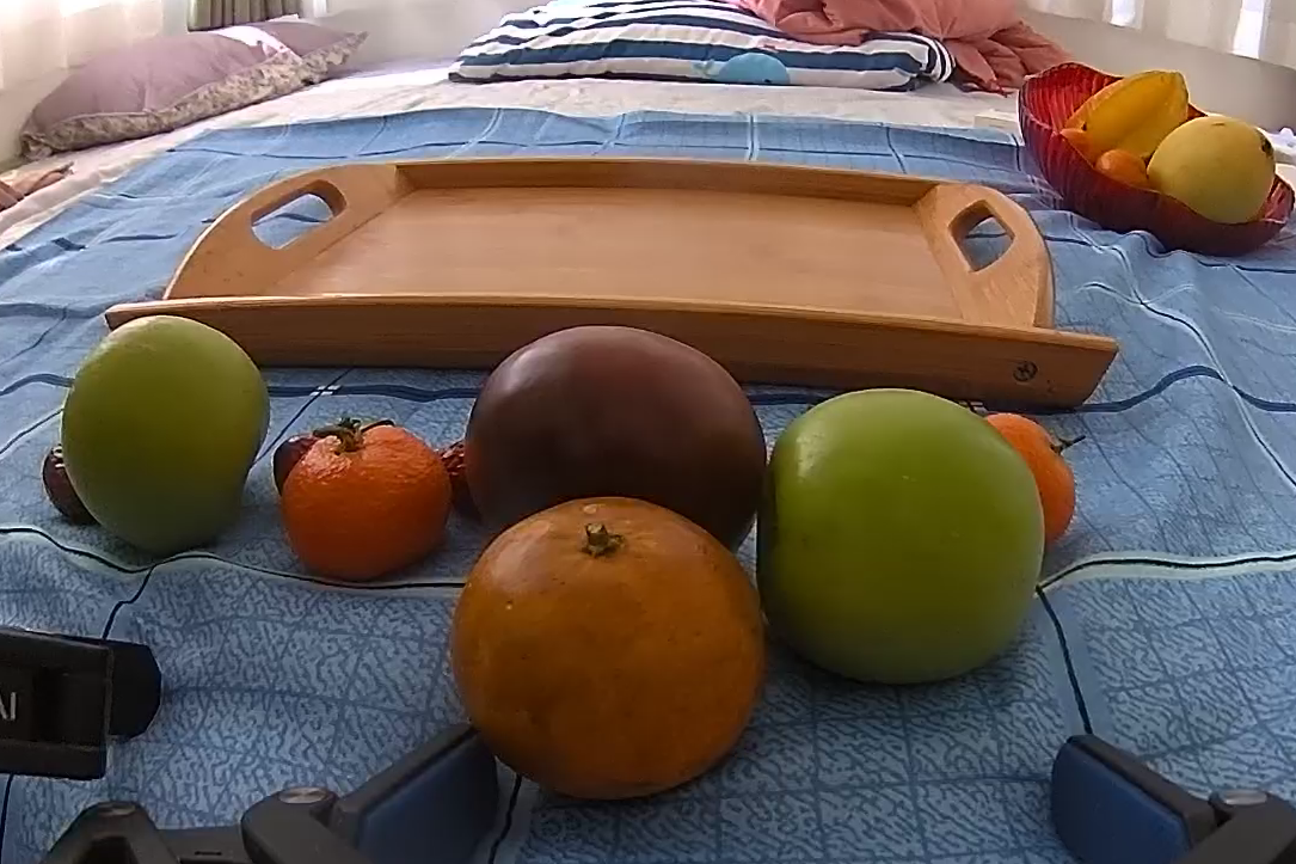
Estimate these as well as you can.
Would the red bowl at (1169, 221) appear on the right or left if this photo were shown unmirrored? right
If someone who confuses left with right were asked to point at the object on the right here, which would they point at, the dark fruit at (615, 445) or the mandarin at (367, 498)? the mandarin
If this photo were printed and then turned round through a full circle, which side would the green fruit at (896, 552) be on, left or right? right
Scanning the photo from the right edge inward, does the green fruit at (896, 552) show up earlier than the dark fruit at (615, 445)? yes
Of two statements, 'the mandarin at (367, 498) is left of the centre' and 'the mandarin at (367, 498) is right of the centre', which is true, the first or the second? the first
